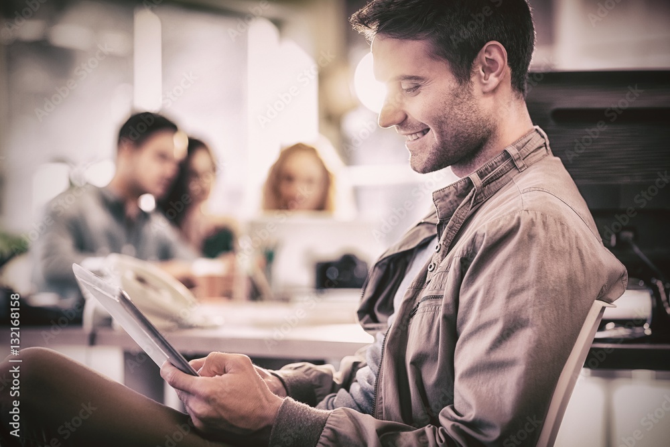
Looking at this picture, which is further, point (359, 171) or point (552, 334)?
point (359, 171)

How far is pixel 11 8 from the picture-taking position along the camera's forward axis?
4488 mm

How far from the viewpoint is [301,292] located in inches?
106

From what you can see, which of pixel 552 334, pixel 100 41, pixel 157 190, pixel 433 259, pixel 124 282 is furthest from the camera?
pixel 100 41

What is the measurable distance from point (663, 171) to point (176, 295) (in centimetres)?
143

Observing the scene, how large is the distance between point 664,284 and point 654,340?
5.7 inches

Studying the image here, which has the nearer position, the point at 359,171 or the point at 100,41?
the point at 100,41

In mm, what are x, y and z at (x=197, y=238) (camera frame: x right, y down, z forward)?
(-892, 95, 3832)

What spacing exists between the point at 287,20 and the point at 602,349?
5.23 metres

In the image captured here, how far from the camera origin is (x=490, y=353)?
2.70ft

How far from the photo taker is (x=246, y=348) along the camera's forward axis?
1.66 meters

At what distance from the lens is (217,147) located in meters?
5.48

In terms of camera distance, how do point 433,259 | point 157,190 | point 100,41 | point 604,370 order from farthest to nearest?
1. point 100,41
2. point 157,190
3. point 604,370
4. point 433,259

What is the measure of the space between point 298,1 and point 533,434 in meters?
5.71

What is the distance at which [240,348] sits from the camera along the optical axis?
1674mm

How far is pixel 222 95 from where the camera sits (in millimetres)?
5504

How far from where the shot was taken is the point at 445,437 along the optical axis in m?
0.85

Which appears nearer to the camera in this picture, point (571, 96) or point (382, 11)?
point (382, 11)

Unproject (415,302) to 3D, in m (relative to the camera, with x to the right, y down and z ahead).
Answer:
(0.14, 0.14, 1.06)

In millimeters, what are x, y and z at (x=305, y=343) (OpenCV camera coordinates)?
(-80, 323, 1592)

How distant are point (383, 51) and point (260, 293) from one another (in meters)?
1.84

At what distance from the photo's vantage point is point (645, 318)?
145cm

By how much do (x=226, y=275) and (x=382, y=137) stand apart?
9.69 feet
